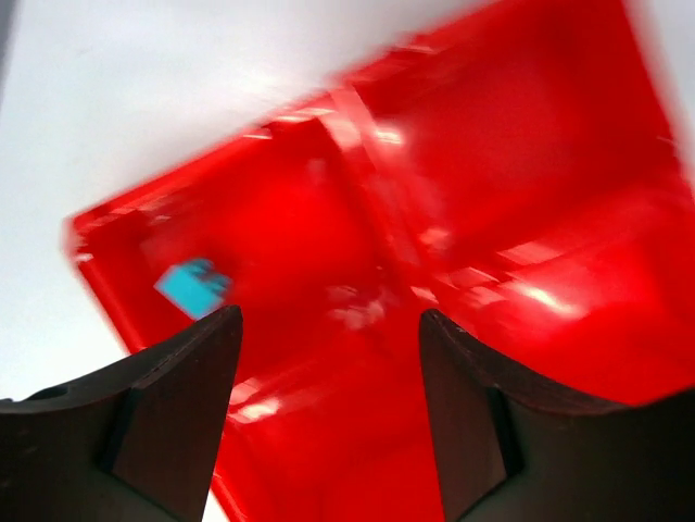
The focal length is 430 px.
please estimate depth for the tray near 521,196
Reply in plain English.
About 27.2 centimeters from the camera.

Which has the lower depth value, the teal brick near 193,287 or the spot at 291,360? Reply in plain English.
The closer one is the teal brick near 193,287.

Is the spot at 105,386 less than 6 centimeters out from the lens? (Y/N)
N.

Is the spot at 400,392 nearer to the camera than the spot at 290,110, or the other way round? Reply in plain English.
The spot at 290,110 is the nearer one.

